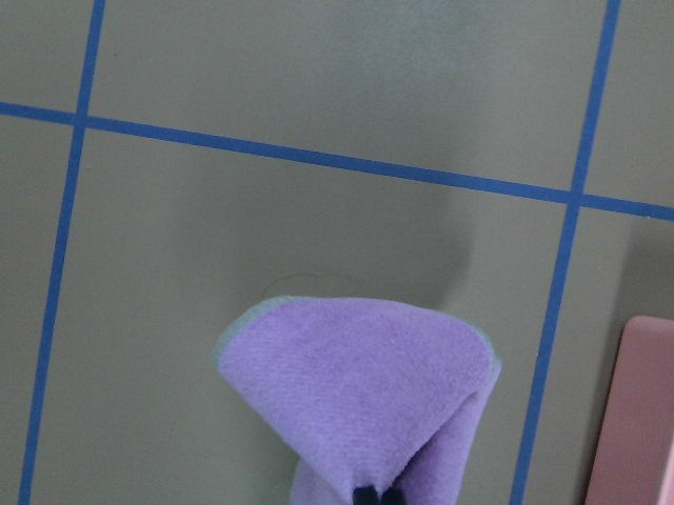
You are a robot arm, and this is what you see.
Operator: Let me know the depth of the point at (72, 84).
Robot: 0.400 m
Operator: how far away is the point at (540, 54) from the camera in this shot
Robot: 0.374 m
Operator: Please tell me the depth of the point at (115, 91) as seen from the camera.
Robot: 0.398 m
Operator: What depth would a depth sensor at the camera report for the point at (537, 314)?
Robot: 0.380 m
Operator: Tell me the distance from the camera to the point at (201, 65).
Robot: 0.392 m
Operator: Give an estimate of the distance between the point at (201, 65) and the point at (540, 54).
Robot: 0.266 m
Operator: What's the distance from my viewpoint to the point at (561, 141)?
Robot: 0.375 m
